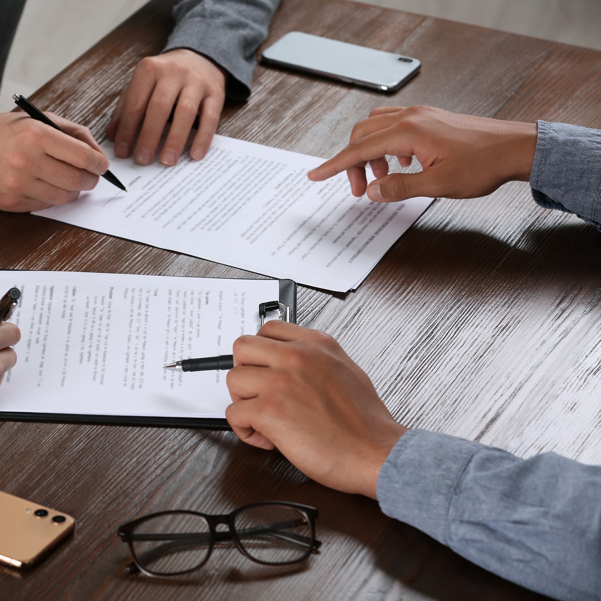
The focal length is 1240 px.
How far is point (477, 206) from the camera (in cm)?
105.6
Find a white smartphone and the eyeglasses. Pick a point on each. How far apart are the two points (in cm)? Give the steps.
White smartphone: at (342, 60), depth: about 125.1 cm
Eyeglasses: at (202, 535), depth: about 78.9 cm
Offset across the image: about 42.4 cm
Depth offset = 125.1 - 78.9 = 46.2 cm
Straight-line distance = sqrt(offset across the image^2 + depth offset^2) = sqrt(42.4^2 + 46.2^2) = 62.7 cm
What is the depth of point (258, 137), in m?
1.164
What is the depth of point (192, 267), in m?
1.000
